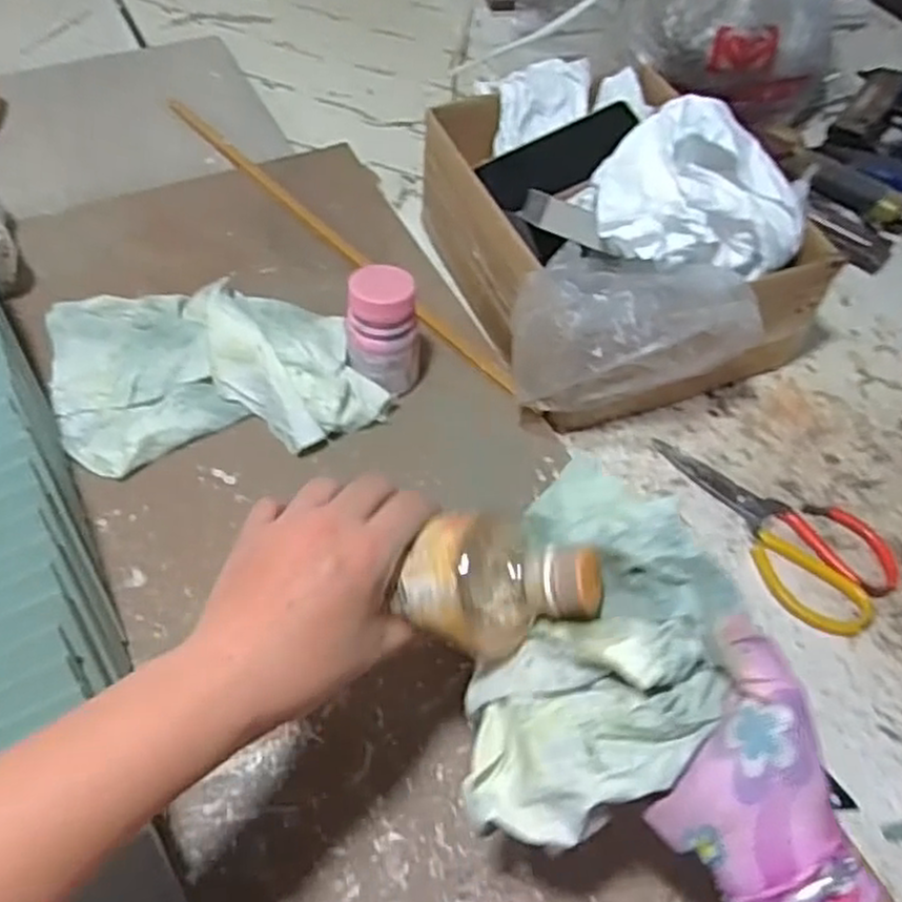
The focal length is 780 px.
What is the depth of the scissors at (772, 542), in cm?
59.8
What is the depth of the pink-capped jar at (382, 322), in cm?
61.3
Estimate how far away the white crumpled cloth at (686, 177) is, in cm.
60.4
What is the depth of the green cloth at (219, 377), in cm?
62.4
